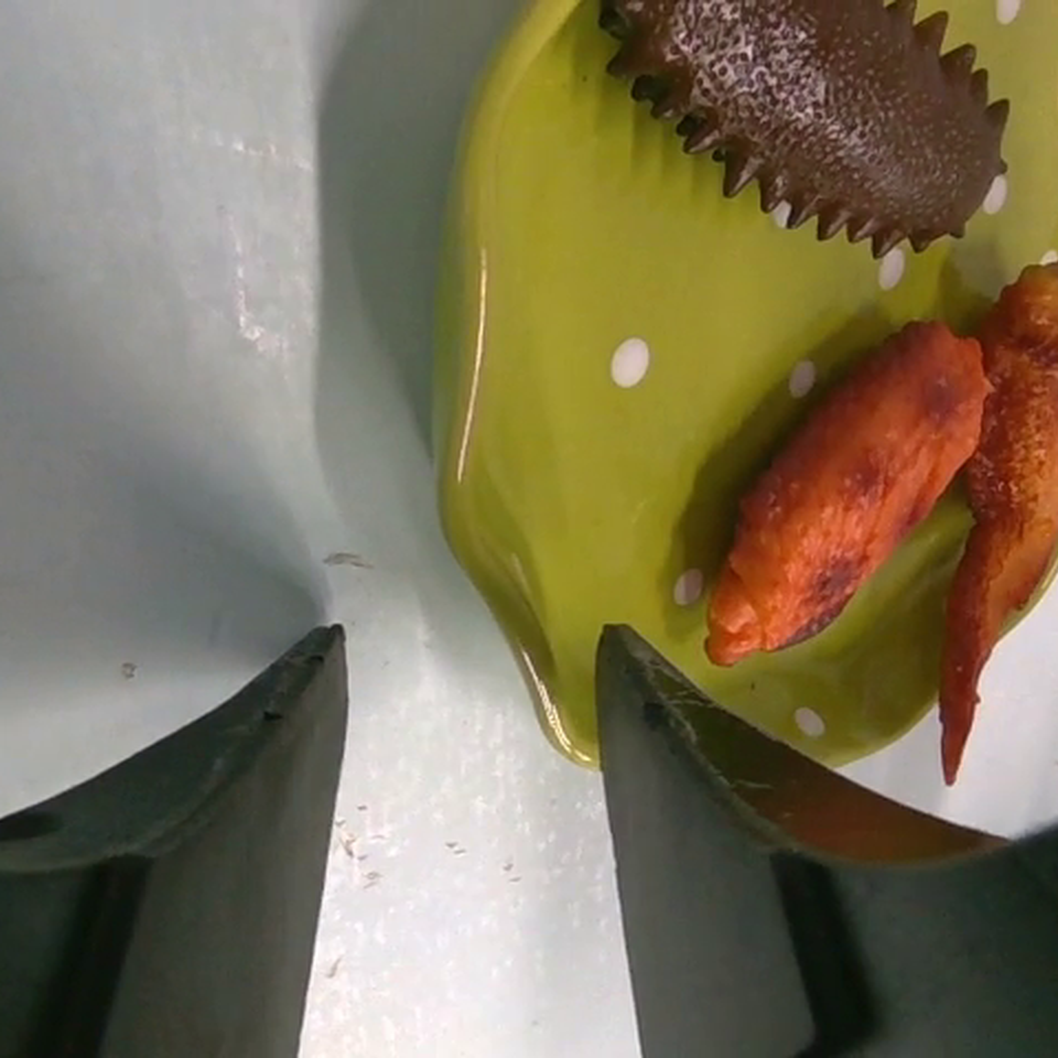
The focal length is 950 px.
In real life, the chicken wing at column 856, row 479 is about 7.6 centimetres long.
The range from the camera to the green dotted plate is 15.2 centimetres.
